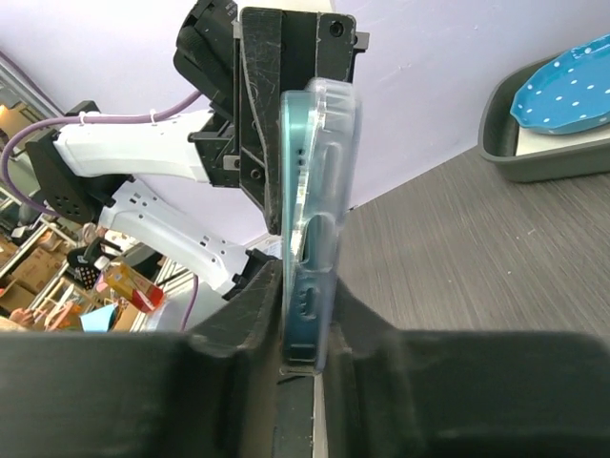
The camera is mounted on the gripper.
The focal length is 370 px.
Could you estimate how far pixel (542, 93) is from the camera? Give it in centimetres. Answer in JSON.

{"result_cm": 57.2}

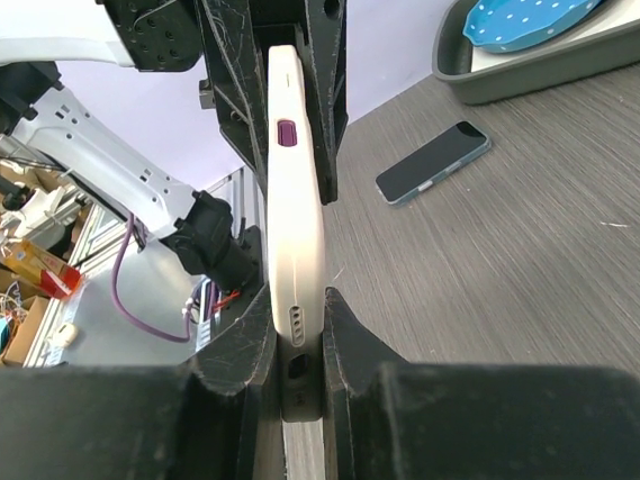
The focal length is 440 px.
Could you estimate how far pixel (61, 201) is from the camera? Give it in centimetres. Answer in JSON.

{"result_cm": 135.3}

